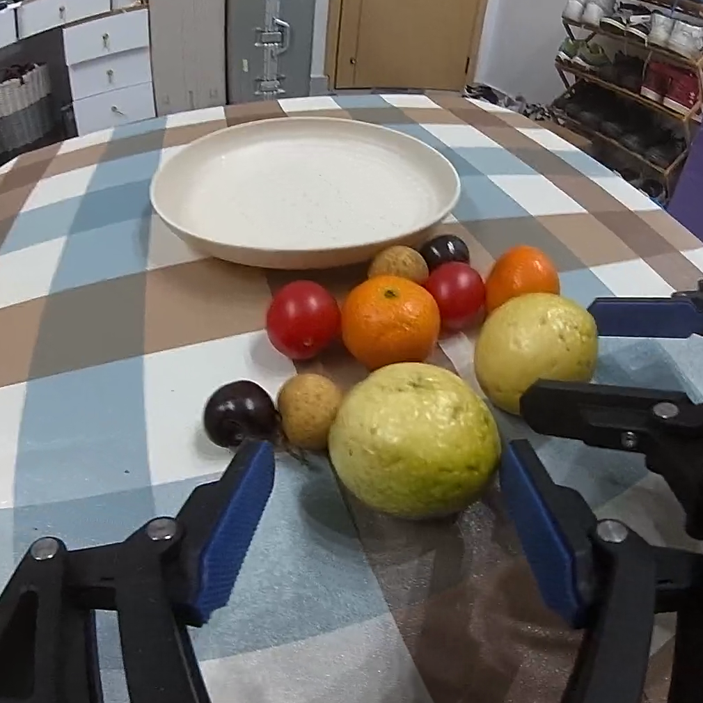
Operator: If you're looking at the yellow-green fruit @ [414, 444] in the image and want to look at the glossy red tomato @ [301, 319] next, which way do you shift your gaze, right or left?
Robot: Left.
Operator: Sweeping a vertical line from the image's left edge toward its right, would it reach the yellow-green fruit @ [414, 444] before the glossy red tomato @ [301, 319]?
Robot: No.
